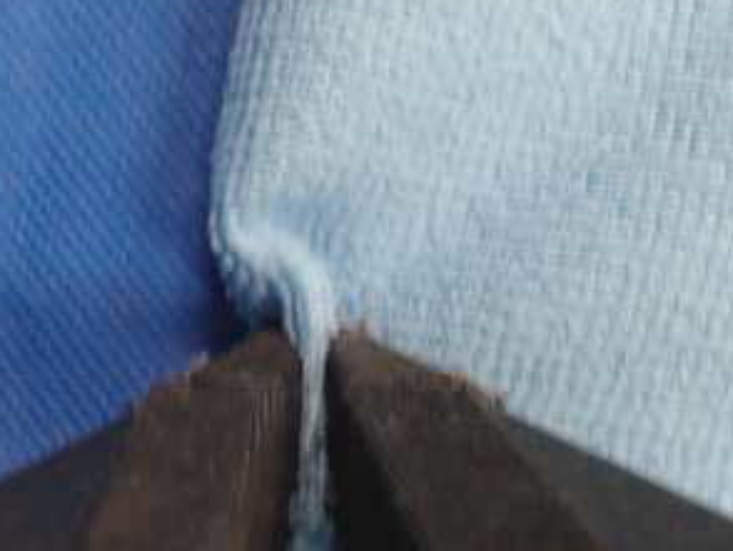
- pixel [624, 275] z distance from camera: 0.16 meters.
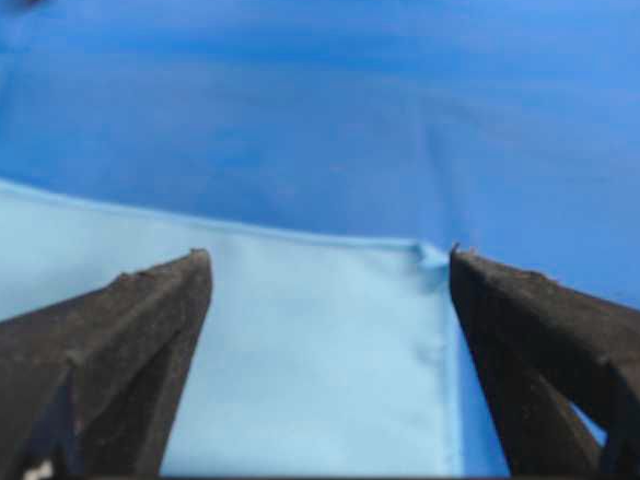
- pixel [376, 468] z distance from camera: 0.30 meters.
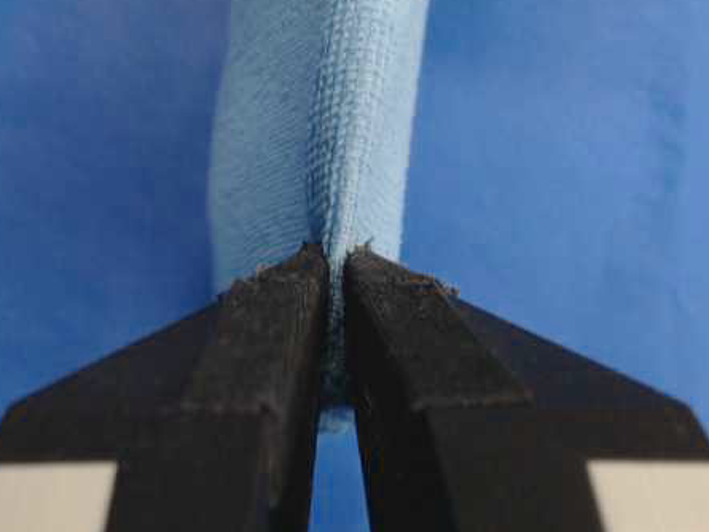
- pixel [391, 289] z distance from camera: 0.13 meters.
